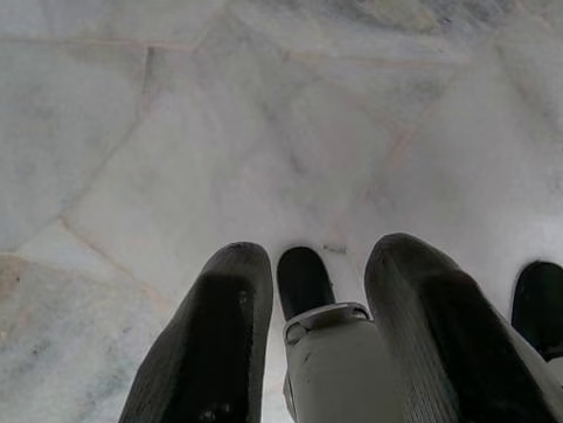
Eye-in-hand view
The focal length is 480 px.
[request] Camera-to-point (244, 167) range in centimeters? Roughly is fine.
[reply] The depth is 66 cm.
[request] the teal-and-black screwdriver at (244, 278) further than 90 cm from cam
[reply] I'd need a view that shows the teal-and-black screwdriver, and this one doesn't.
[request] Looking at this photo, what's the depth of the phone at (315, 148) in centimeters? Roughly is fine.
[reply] This photo doesn't show any phone.
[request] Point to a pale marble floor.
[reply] (143, 119)
